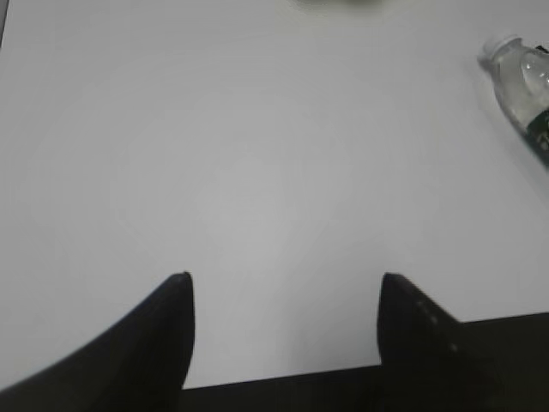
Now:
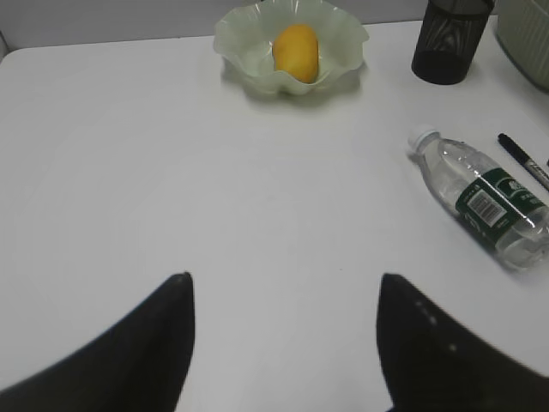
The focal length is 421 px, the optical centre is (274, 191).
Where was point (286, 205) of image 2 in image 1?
[343, 127]
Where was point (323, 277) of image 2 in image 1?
[380, 206]
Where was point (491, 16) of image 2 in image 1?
out of view
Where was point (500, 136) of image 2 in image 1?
out of view
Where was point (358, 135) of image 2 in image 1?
[424, 36]
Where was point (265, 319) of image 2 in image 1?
[323, 247]
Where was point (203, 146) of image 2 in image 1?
[252, 56]
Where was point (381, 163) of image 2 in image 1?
[448, 73]
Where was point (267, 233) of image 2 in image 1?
[323, 159]
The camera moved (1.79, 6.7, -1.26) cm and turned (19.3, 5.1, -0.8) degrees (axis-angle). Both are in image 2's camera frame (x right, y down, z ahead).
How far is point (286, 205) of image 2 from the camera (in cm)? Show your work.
In image 1: (343, 127)
Lens distortion: small
Without the rotation = (343, 127) rotated by (-19.3, -5.1, 0.8) degrees = (305, 271)
Shift in y = 271 - 205 = 66 px
Pixels from centre = 271 - 191 = 80 px
Depth = (focal length × move down - pixels from centre × move ahead) / shift = (421 × 6.7 - 80 × (-1.26)) / 66 = (2820.7 - (-100.8)) / 66 = 2921.5 / 66 = 44.3 cm
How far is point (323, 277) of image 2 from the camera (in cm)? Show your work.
In image 1: (380, 206)
Lens distortion: small
Without the rotation = (380, 206) rotated by (-19.3, -5.1, 0.8) degrees = (346, 355)
Shift in y = 355 - 277 = 78 px
Pixels from centre = 355 - 191 = 164 px
Depth = (focal length × move down - pixels from centre × move ahead) / shift = (421 × 6.7 - 164 × (-1.26)) / 78 = (2820.7 - (-206.64)) / 78 = 3027.34 / 78 = 38.8 cm
